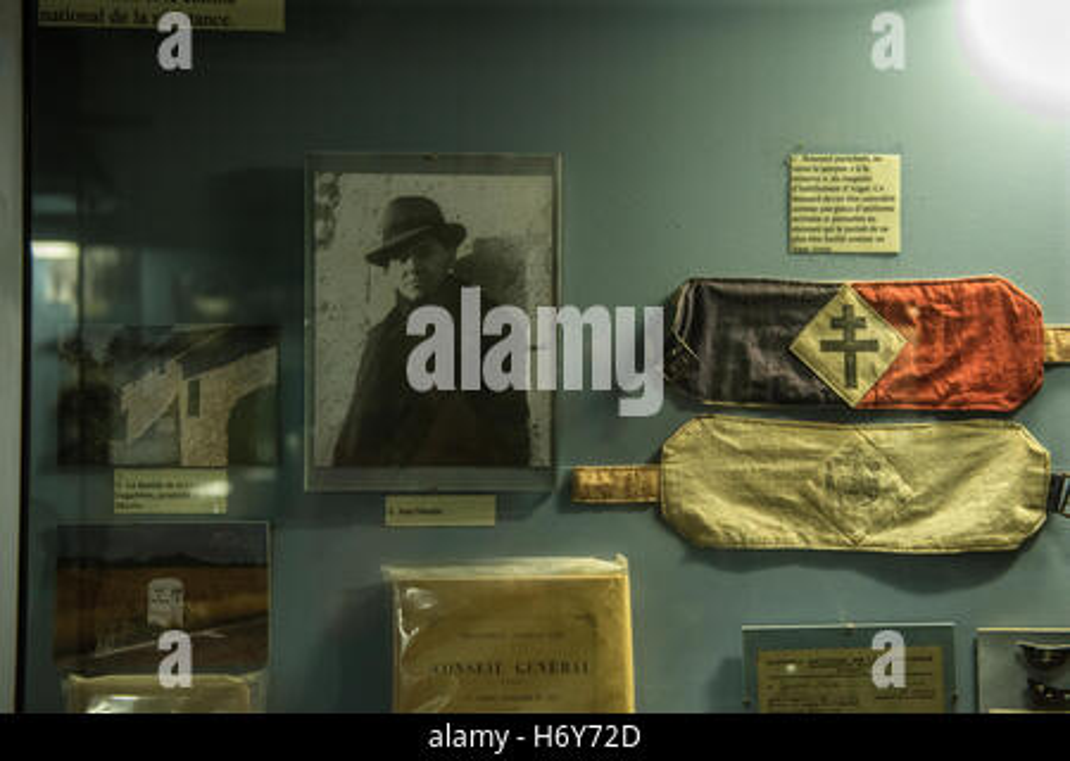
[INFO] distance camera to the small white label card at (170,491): 0.826 m
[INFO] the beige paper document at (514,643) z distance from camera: 0.803 m
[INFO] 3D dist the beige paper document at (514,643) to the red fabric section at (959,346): 0.385 m
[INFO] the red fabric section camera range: 0.844 m
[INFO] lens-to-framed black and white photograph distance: 0.826 m
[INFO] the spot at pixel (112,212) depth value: 0.824 m
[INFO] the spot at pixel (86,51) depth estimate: 0.825 m
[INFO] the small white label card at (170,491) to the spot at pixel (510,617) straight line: 0.258 m
